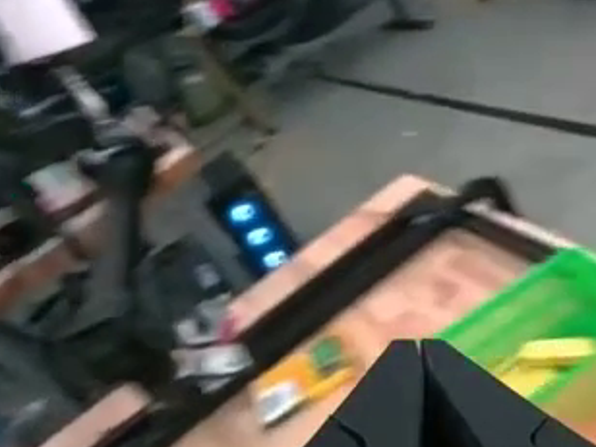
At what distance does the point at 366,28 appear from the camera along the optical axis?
16.016 feet

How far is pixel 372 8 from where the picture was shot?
481.8 centimetres

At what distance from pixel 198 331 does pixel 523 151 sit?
195.5cm

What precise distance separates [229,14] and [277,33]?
1.532 ft

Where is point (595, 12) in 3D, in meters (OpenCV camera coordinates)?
(1.493, -1.061, 3.099)

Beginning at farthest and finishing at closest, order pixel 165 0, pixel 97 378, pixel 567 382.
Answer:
pixel 165 0
pixel 97 378
pixel 567 382

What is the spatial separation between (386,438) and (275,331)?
65.2 cm

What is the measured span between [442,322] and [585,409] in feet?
0.680

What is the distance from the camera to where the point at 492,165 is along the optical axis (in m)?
2.442

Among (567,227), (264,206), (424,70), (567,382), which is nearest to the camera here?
(567,382)

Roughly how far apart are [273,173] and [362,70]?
3.781 ft

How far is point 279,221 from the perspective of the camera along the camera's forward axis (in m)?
2.498

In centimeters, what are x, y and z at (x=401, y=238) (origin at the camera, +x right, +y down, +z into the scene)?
(12.2, 1.8, 73.1)

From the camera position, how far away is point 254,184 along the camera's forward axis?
7.989ft

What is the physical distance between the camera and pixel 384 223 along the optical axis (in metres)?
0.777

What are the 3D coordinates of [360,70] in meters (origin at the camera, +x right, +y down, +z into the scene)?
(0.439, -1.031, 4.361)

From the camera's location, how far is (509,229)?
2.100ft

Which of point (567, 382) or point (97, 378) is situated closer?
point (567, 382)

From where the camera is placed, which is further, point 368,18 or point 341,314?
point 368,18

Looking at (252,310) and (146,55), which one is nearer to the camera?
(252,310)

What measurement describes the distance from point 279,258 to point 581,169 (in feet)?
3.789

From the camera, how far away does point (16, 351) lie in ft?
6.113

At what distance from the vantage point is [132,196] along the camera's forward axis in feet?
2.507
